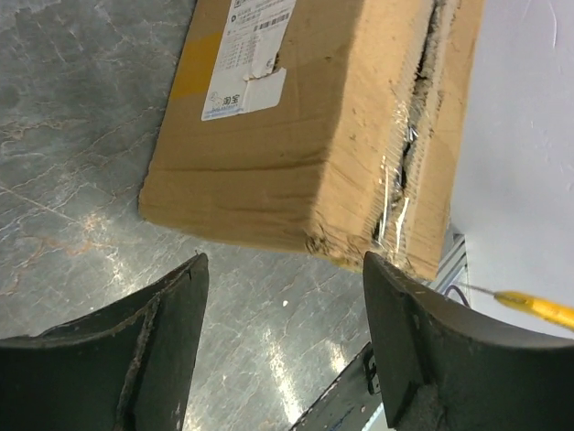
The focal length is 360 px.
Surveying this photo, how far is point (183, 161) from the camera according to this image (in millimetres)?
247

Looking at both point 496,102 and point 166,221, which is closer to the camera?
point 166,221

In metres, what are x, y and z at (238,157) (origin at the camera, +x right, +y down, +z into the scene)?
(-0.028, -0.033, 0.207)

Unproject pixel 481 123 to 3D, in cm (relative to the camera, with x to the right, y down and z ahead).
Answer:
(35.8, -16.9, 65.5)

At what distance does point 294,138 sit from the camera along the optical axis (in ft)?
0.588

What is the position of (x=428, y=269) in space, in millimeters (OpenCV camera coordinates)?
(98, 37, 245)

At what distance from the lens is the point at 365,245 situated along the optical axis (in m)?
0.195

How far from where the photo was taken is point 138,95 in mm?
272

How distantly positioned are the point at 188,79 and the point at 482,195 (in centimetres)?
64.0

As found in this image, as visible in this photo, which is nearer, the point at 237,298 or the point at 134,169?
the point at 134,169

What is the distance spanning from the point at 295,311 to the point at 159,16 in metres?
0.316

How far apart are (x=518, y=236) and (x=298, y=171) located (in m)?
0.688

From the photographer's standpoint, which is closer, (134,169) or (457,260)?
(134,169)

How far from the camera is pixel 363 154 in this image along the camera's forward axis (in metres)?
0.183

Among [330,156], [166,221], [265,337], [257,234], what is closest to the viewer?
[330,156]

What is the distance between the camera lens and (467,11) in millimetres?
266

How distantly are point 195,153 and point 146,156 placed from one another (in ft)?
0.208

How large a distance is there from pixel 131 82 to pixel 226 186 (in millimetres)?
129

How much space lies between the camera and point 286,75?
0.195 m

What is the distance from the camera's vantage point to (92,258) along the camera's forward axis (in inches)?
10.12

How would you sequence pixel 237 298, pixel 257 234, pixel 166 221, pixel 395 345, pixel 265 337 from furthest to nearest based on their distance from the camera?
pixel 265 337 > pixel 237 298 > pixel 166 221 > pixel 257 234 > pixel 395 345

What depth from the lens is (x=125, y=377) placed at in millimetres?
73

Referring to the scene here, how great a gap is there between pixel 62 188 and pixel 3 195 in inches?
1.26
